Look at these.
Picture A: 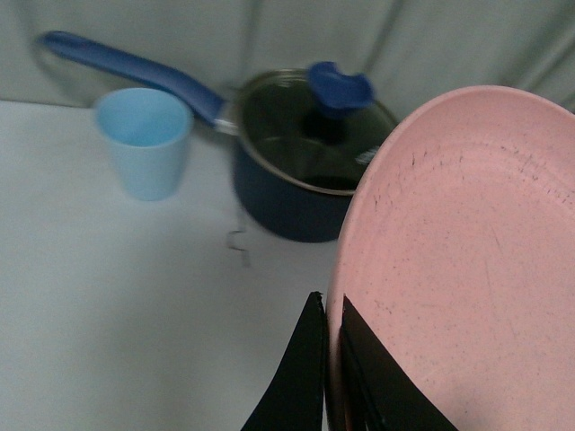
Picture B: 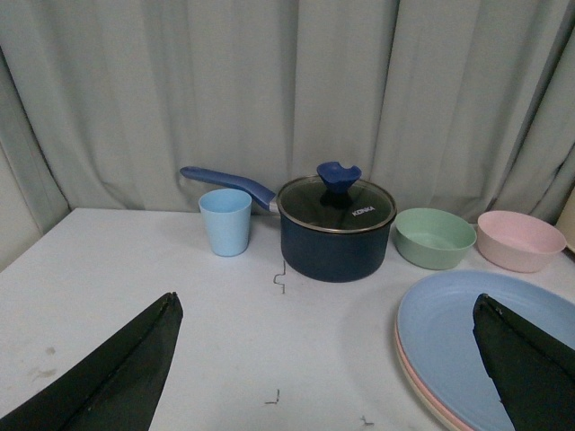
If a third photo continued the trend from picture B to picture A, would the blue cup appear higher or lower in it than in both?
Higher
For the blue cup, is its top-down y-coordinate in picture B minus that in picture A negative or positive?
Positive
